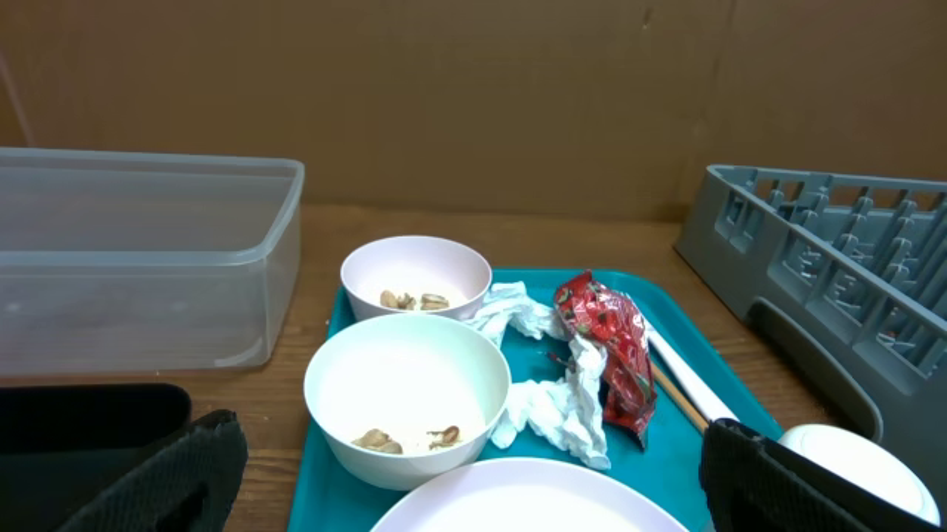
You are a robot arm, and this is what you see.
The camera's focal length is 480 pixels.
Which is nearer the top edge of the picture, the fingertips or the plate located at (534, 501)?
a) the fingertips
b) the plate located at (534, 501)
a)
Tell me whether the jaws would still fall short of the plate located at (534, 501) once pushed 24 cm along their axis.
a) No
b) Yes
a)
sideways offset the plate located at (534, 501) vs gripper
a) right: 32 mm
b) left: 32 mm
a)
